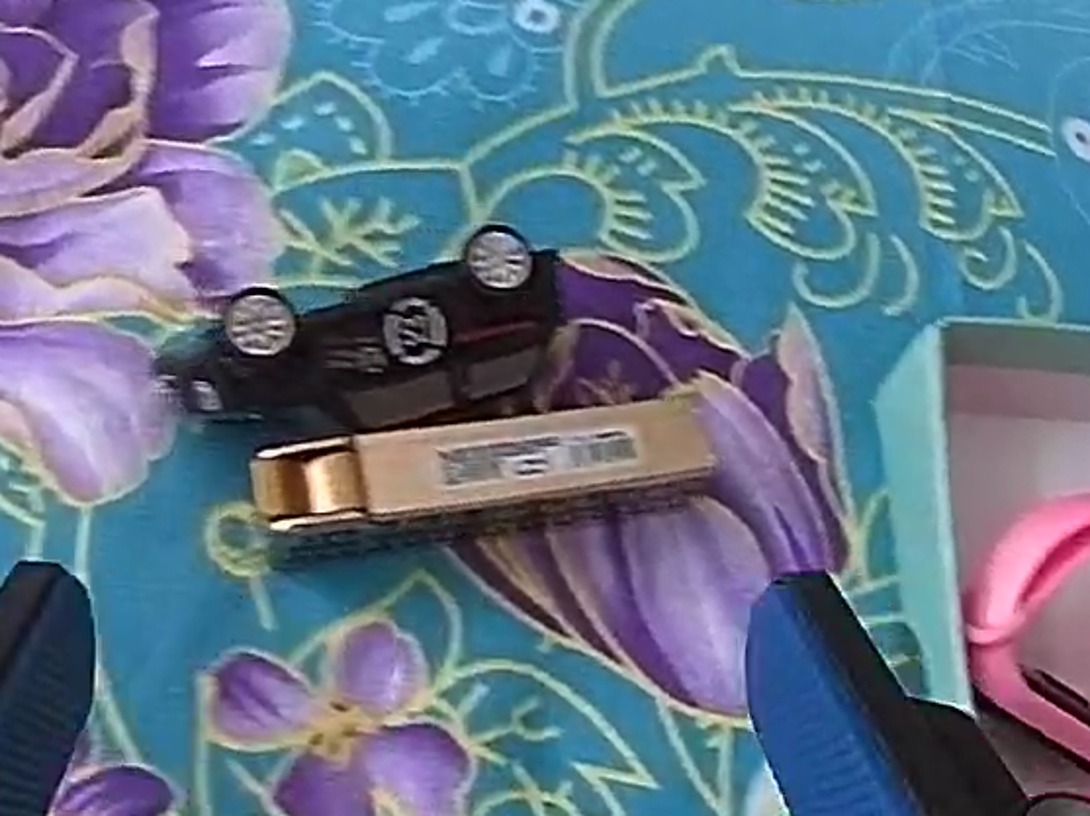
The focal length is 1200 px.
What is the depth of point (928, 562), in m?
0.194
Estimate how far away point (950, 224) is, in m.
0.267
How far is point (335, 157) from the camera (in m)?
0.252
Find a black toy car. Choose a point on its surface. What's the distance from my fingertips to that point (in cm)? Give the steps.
Where the fingertips would meet: pixel (408, 577), depth ≈ 13.1 cm
Black toy car: pixel (447, 337), depth ≈ 20.4 cm
Forward = object depth - fingertip depth = 20.4 - 13.1 = 7.3 cm
Right of the fingertips ≈ 0.6 cm
Down from the fingertips ≈ -2.2 cm
Total distance = sqrt(forward^2 + right^2 + down^2) = sqrt(7.3^2 + 0.6^2 + (-2.2)^2) = 7.6 cm
